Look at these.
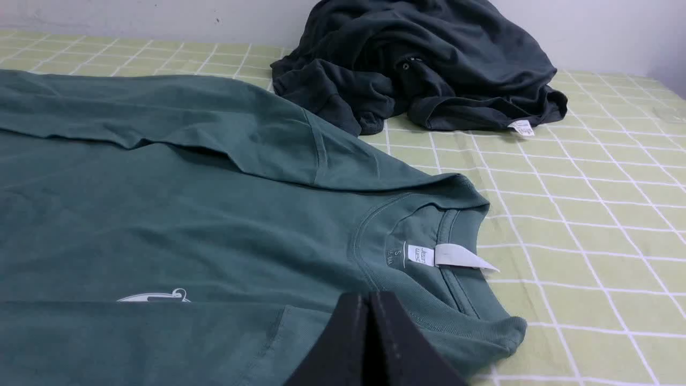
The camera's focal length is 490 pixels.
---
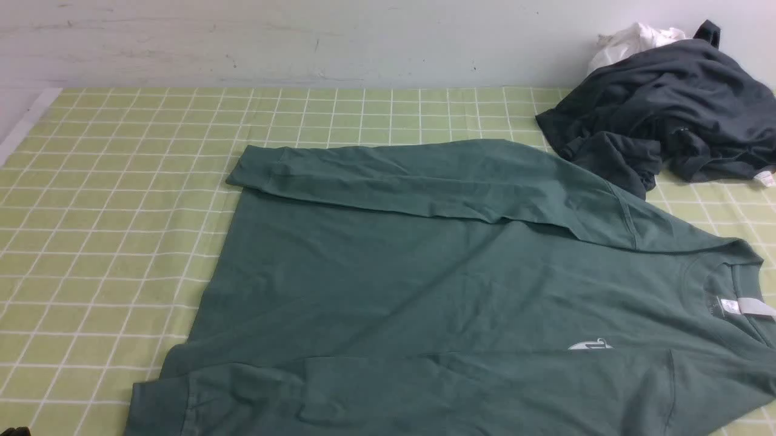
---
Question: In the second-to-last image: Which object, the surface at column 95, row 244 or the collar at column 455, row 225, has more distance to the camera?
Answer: the collar at column 455, row 225

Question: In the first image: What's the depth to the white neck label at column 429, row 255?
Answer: 361 mm

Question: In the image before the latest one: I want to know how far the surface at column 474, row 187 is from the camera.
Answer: 454 mm

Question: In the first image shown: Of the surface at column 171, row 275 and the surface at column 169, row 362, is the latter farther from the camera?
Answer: no

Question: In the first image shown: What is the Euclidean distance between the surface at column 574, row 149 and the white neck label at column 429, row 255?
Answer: 272 mm

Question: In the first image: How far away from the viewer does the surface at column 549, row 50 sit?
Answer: 741 mm

